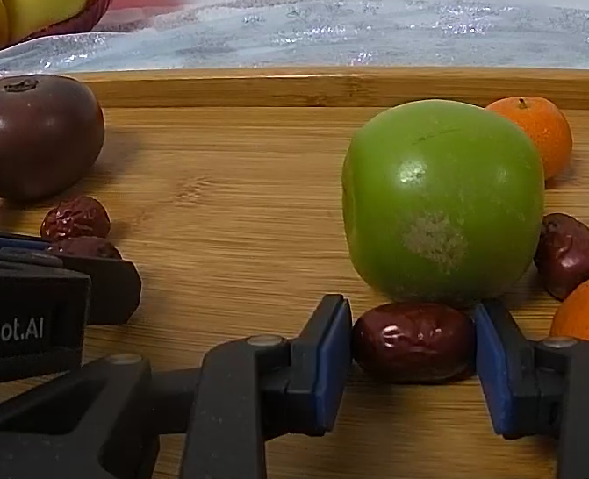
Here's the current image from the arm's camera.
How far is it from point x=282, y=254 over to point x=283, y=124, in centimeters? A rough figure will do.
approximately 10 cm

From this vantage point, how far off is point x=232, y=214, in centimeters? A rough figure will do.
approximately 24 cm

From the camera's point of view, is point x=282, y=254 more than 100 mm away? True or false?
true

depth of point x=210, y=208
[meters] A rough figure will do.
approximately 0.25 m

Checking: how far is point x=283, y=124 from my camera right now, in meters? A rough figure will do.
approximately 0.30 m

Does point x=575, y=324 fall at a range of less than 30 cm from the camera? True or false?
true

